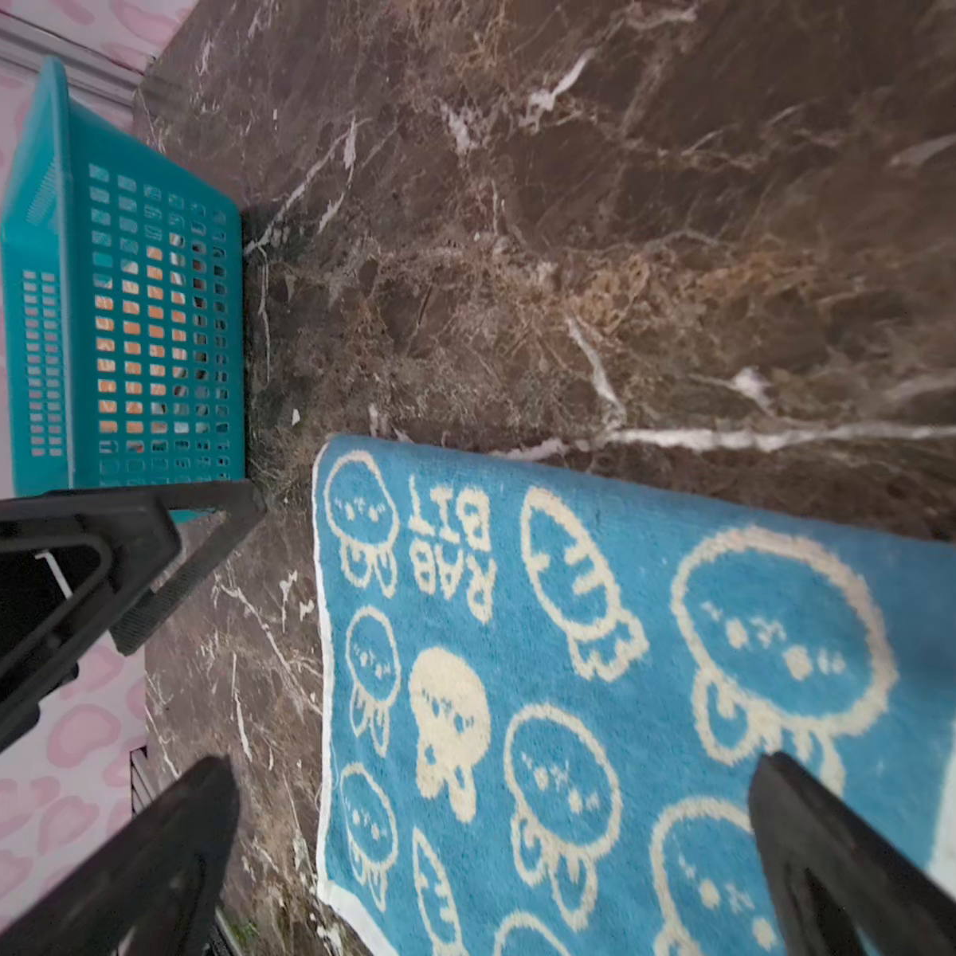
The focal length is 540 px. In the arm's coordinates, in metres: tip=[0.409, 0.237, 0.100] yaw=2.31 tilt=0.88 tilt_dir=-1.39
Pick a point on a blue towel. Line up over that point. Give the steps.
Blue towel: at (586, 639)
Where the gripper would land: (691, 659)
Error right in the image ≈ -0.035 m
Error up in the image ≈ -0.003 m
Image right, in the arm's axes = (cos(yaw), sin(yaw)) = (cos(2.31), sin(2.31)) = (-0.674, 0.739)
Image up, in the arm's axes = (-sin(yaw), cos(yaw)) = (-0.739, -0.674)
Move = error right * image right + error up * image up = -0.035 * (-0.674, 0.739) + (-0.003) * (-0.739, -0.674) = (0.026, -0.024) m
Target = tip + move = (0.409, 0.237) + (0.026, -0.024) = (0.435, 0.213) m
Length of the move = sqrt(0.026^2 + (-0.024)^2) = 0.035 m
Already lined up (within 0.02 m)? 0.035 >= 0.02, so no
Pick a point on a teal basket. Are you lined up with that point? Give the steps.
Teal basket: at (119, 237)
Where the gripper would land: (691, 659)
Error right in the image ≈ -0.294 m
Error up in the image ≈ 0.168 m
Image right, in the arm's axes = (cos(yaw), sin(yaw)) = (cos(2.31), sin(2.31)) = (-0.674, 0.739)
Image up, in the arm's axes = (-sin(yaw), cos(yaw)) = (-0.739, -0.674)
Move = error right * image right + error up * image up = -0.294 * (-0.674, 0.739) + 0.168 * (-0.739, -0.674) = (0.074, -0.330) m
Target = tip + move = (0.409, 0.237) + (0.074, -0.330) = (0.483, -0.093) m
Length of the move = sqrt(0.074^2 + (-0.330)^2) = 0.338 m
Lined up (within 0.02 m)? 0.338 >= 0.02, so no
